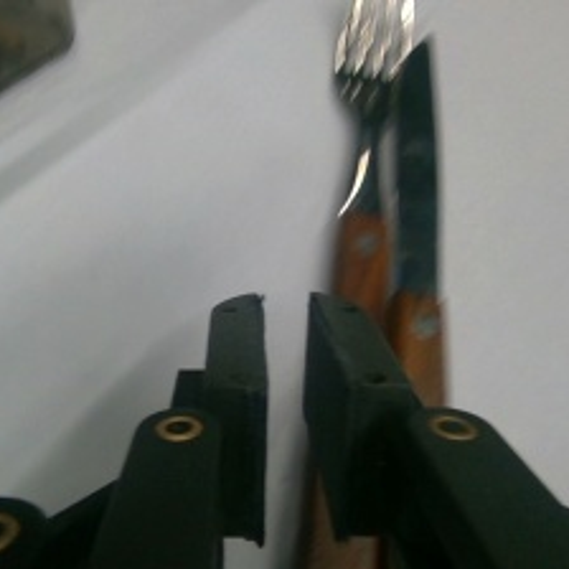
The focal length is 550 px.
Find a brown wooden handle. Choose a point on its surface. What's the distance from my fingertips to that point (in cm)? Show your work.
Where the fingertips would meet: pixel (281, 341), depth ~ 11.4 cm
Brown wooden handle: pixel (361, 262), depth ~ 14.4 cm
Forward = object depth - fingertip depth = 14.4 - 11.4 = 3.0 cm
Right of the fingertips ~ 2.4 cm
Down from the fingertips ~ -1.9 cm
Straight-line distance = sqrt(forward**2 + right**2 + down**2) = sqrt(3.0**2 + 2.4**2 + (-1.9)**2) = 4.3 cm
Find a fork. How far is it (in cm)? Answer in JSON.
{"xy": [374, 46], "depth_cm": 19.3}
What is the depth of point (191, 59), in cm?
18.3
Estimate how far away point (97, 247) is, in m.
0.148
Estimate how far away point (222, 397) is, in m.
0.077
